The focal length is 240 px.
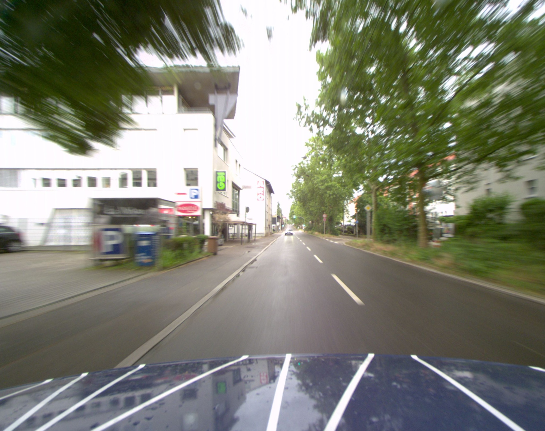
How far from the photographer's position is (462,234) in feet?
54.3

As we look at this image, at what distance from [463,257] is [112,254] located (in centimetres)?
1174

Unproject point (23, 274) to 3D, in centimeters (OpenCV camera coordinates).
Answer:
(-838, 201, 881)

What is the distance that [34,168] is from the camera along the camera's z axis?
21628mm

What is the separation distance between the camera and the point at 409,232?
42.1ft

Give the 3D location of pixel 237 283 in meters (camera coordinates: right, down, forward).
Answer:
(-1.07, 2.17, 7.78)

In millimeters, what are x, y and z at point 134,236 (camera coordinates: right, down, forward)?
(-4925, 761, 9170)

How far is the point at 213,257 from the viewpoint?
13704 millimetres

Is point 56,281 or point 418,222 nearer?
point 56,281

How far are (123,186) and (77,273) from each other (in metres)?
17.7

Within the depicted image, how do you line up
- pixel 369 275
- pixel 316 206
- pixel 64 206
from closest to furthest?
pixel 369 275 < pixel 64 206 < pixel 316 206

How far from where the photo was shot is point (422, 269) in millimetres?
8507

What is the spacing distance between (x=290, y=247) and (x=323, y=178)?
15671 mm

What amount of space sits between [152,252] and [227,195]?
52.6 ft

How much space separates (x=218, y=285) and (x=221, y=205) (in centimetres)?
1558

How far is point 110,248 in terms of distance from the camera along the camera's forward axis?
29.2ft

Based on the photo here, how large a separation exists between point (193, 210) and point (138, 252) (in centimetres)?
538

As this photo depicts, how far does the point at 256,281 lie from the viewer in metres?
7.88

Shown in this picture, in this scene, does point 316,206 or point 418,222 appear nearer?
point 418,222

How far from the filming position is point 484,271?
6.14 metres

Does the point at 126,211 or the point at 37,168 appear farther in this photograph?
the point at 37,168

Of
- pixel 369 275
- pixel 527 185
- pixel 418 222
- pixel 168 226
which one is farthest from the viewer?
pixel 527 185

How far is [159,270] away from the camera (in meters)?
8.81
